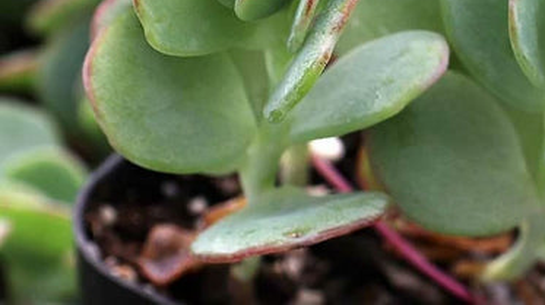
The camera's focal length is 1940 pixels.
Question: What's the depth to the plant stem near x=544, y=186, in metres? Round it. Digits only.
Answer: 0.27

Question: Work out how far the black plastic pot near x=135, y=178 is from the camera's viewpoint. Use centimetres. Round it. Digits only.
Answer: 31

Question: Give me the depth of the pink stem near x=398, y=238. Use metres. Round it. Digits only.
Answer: 0.30

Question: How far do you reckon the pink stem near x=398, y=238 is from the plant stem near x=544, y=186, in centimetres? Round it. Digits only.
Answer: 3

